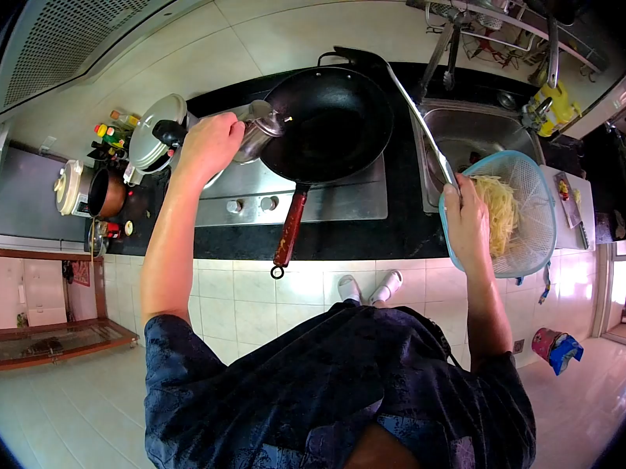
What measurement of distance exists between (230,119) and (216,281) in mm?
1395

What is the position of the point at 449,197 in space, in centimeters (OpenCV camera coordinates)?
(20.1, -5.4, 30.8)

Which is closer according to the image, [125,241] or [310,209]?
[310,209]

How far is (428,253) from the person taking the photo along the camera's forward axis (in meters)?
0.590

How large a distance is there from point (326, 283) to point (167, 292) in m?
1.194

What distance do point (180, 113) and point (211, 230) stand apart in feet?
1.221

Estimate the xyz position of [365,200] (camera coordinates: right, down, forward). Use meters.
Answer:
(0.141, -0.092, 0.628)

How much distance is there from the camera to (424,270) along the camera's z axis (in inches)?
48.06

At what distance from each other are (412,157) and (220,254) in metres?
0.635

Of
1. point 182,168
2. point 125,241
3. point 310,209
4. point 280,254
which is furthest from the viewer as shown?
point 125,241

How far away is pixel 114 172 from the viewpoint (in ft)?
2.725

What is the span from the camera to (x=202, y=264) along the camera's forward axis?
1546mm

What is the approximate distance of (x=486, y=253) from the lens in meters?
0.286

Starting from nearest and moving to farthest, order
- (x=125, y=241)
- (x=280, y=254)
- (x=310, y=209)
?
(x=280, y=254) < (x=310, y=209) < (x=125, y=241)

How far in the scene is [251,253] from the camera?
2.272ft

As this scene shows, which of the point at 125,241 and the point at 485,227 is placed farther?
the point at 125,241

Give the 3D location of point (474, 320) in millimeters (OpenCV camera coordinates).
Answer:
(275, 146, 322)

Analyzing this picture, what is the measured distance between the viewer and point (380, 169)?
0.625 metres

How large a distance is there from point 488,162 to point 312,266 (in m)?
1.180

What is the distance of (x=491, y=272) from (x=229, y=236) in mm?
669

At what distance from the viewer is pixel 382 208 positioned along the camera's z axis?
61.2cm

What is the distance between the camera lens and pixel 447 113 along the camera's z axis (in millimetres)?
642
